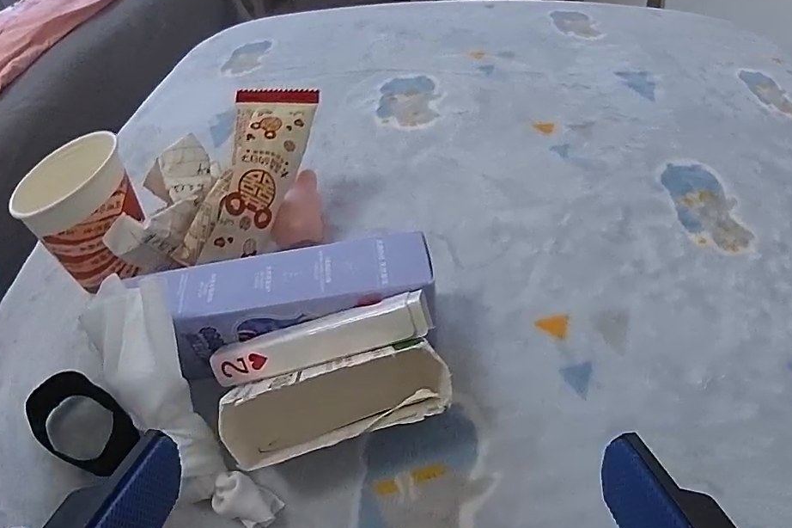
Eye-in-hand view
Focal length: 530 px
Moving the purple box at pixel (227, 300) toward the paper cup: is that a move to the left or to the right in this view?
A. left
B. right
A.
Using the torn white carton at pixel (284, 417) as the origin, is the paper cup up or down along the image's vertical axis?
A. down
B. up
B.
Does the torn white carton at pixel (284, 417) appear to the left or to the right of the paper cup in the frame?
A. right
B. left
A.
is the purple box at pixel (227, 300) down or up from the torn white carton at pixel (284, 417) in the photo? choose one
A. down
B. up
B.
